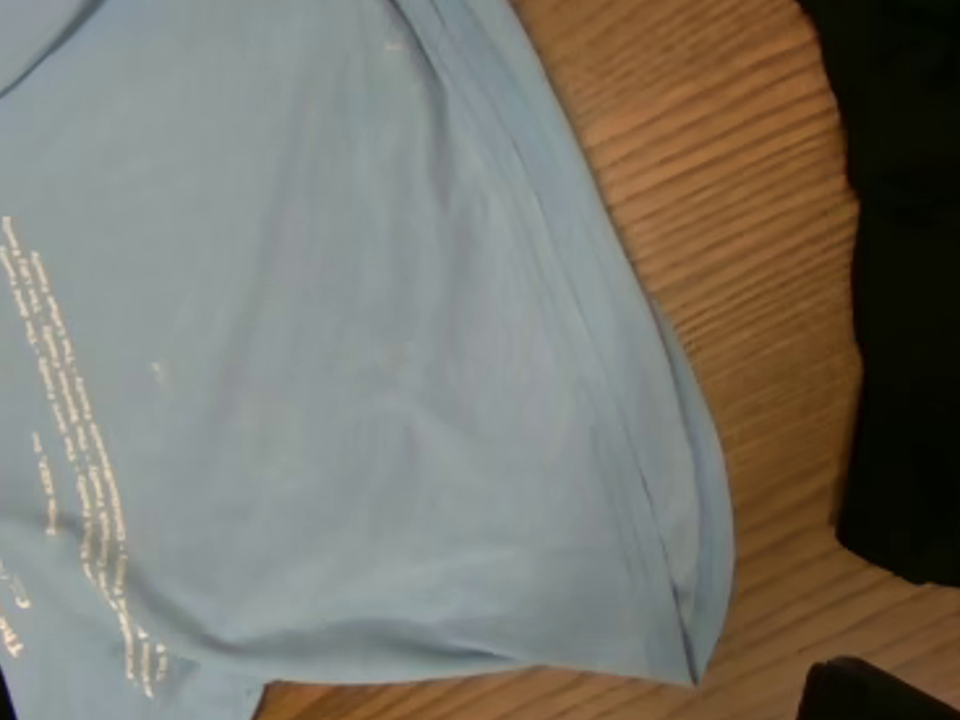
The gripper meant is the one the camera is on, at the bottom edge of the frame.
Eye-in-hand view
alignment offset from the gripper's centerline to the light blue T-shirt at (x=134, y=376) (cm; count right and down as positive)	(-13, 10)
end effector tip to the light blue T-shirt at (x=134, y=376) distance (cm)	35
